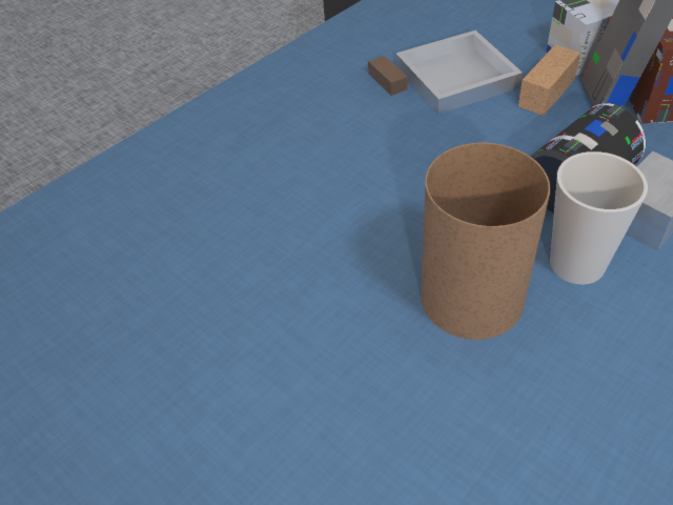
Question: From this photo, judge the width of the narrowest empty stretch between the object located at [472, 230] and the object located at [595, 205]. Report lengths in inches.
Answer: 1.0 inches.

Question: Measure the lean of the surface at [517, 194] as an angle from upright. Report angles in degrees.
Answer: 0°.

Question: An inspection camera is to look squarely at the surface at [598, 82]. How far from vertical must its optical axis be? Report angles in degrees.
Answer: 78°.

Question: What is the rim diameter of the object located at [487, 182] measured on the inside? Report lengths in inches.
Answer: 3.6 inches.

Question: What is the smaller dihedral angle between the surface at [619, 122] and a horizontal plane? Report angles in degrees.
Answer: 18°.

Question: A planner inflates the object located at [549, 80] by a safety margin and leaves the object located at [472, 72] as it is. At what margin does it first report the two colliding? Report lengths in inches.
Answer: 0.6 inches.

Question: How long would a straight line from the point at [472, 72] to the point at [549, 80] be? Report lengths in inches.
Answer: 4.4 inches.

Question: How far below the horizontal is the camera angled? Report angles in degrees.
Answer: 48°.

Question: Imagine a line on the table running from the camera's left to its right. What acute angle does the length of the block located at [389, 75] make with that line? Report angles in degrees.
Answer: 61°.

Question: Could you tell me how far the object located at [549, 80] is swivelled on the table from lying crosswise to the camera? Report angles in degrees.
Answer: 53°.

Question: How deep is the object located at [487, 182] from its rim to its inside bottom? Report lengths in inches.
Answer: 5.2 inches.

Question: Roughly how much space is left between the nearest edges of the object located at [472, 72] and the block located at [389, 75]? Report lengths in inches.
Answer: 0.3 inches.

